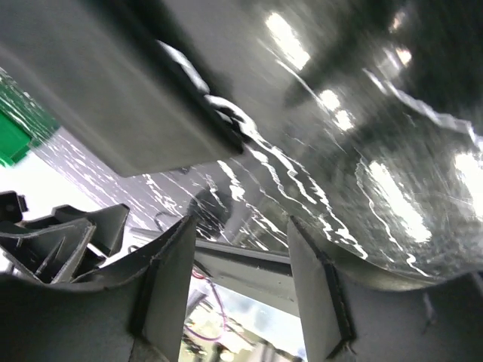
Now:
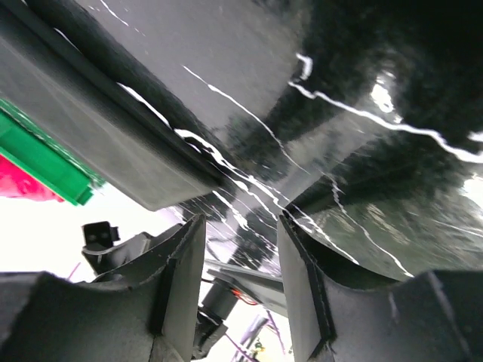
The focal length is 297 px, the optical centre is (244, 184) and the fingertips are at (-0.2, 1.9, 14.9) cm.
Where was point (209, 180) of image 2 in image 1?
[231, 147]
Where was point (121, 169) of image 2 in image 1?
[115, 129]
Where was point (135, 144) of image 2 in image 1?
[162, 102]
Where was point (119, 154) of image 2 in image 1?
[125, 111]
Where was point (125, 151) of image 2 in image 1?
[135, 111]
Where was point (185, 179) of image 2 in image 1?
[206, 144]
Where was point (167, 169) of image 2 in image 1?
[189, 132]
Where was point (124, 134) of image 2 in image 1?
[155, 91]
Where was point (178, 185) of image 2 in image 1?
[189, 150]
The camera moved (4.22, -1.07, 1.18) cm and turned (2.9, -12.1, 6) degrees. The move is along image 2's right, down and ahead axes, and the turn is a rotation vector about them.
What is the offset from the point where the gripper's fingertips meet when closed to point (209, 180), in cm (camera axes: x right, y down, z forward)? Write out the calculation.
Match in image 1: (231, 147)
Lens distortion: small
With the camera's turn undone = (231, 147) rotated by (-2.9, 12.1, -6) degrees = (291, 160)
Disparity in x = 291 - 209 = 82 px
Pixels from centre = 291 - 244 = 47 px
Depth = (focal length * move right - pixels from centre * move ahead) / disparity = (297 * 4.22 - 47 * 1.18) / 82 = (1253.34 - 55.46) / 82 = 1197.88 / 82 = 14.6 cm
Right of the camera = (x - centre x) * depth / focal length = (209 - 244) * 14.6 / 297 = -1.7 cm
Down from the camera = (y - centre y) * depth / focal length = (180 - 184) * 14.6 / 297 = -0.2 cm
Offset = (right, down, depth) - fingertips = (-1.7, -0.2, 14.6) - (-0.2, 1.9, 14.9) = (-1.5, -2.1, -0.3) cm
Would closing now pinch that exact spot? maybe
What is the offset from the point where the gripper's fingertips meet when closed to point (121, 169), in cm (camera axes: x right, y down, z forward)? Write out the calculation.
Match in image 1: (115, 129)
Lens distortion: small
With the camera's turn undone = (115, 129) rotated by (-2.9, 12.1, -6) degrees = (181, 157)
Disparity in x = 181 - 121 = 60 px
Pixels from centre = 181 - 244 = -63 px
Depth = (focal length * move right - pixels from centre * move ahead) / disparity = (297 * 4.22 - (-63) * 1.18) / 60 = (1253.34 - (-74.34)) / 60 = 1327.68 / 60 = 22.1 cm
Right of the camera = (x - centre x) * depth / focal length = (121 - 244) * 22.1 / 297 = -9.2 cm
Down from the camera = (y - centre y) * depth / focal length = (169 - 184) * 22.1 / 297 = -1.1 cm
Offset = (right, down, depth) - fingertips = (-9.2, -1.1, 22.1) - (-0.2, 1.9, 14.9) = (-9.0, -3.0, 7.2) cm
Would closing now pinch that exact spot? no
